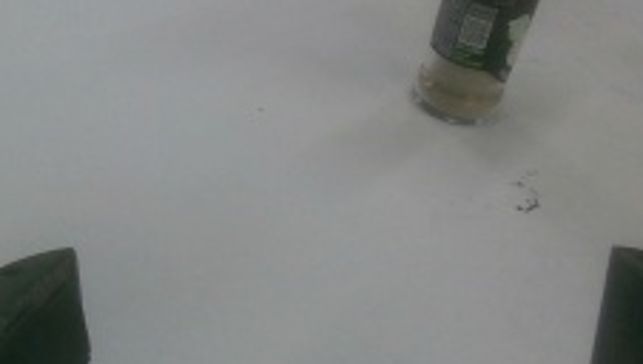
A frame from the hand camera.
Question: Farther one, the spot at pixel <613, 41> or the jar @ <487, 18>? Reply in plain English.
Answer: For the spot at pixel <613, 41> versus the jar @ <487, 18>, the deeper object is the spot at pixel <613, 41>.

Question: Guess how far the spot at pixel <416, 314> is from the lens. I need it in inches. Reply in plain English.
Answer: The spot at pixel <416, 314> is at a depth of 7.5 in.

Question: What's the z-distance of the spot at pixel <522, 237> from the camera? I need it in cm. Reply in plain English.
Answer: The range from the camera to the spot at pixel <522, 237> is 22.7 cm.

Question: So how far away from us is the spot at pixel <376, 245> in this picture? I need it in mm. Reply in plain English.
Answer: From the lens, the spot at pixel <376, 245> is about 211 mm away.

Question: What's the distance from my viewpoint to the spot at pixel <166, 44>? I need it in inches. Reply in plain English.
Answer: From the viewpoint of this photo, the spot at pixel <166, 44> is 11.7 in away.

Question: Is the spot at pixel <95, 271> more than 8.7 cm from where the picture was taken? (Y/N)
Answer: Y

